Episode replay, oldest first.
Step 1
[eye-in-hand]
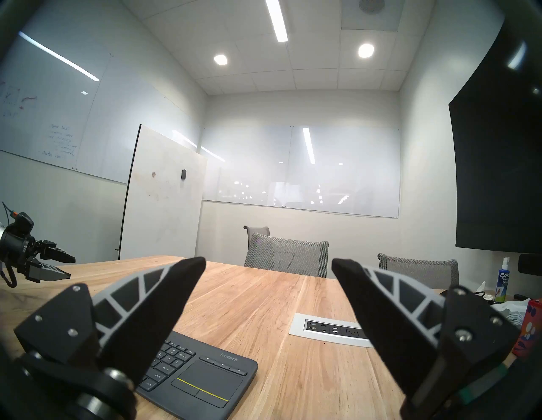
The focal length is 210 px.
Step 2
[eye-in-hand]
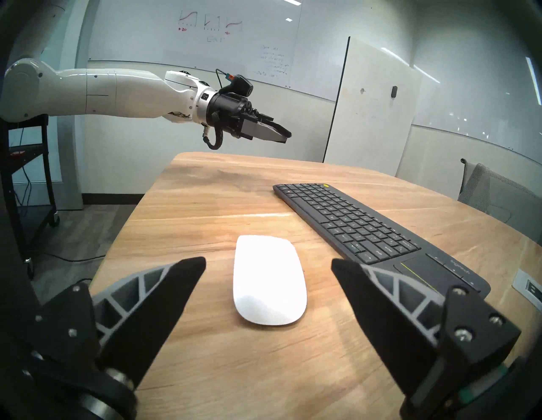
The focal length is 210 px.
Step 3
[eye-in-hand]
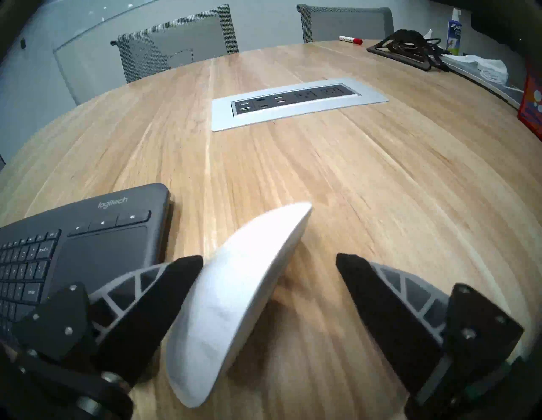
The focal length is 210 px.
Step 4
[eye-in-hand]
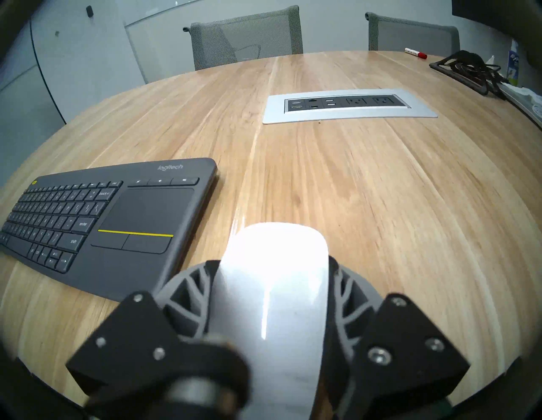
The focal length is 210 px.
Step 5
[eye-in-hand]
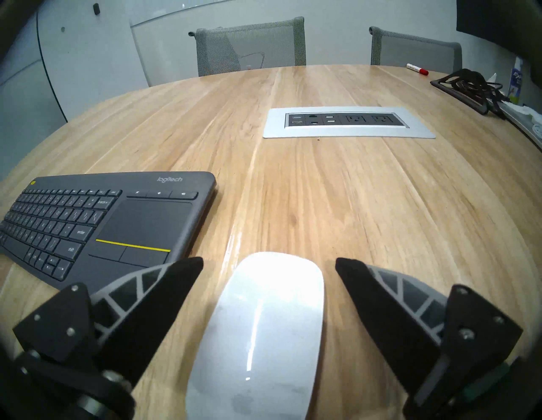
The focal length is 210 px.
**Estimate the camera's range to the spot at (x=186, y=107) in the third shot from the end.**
0.33 meters.

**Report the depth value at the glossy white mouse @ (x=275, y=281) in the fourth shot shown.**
0.10 meters.

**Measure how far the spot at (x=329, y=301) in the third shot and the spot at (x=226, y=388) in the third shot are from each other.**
0.07 meters.

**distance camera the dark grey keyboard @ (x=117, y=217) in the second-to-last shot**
0.16 meters.

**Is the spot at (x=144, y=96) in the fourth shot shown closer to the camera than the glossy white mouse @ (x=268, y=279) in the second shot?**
No.

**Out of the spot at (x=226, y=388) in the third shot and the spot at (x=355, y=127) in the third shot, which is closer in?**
The spot at (x=226, y=388) in the third shot.

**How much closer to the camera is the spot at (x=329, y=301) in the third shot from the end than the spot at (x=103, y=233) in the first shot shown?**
1.78 meters.

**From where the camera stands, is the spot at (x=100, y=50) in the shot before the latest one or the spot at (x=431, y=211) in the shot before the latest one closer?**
The spot at (x=431, y=211) in the shot before the latest one.

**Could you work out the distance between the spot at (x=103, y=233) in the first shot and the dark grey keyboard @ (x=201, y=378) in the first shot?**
2.29 meters.

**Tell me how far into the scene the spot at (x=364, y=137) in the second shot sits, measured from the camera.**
2.20 meters.

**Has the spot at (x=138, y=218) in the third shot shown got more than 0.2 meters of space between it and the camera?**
No.

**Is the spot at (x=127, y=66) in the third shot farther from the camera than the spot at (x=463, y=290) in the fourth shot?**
Yes.

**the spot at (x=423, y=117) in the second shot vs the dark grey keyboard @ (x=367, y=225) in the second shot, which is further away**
The spot at (x=423, y=117) in the second shot.

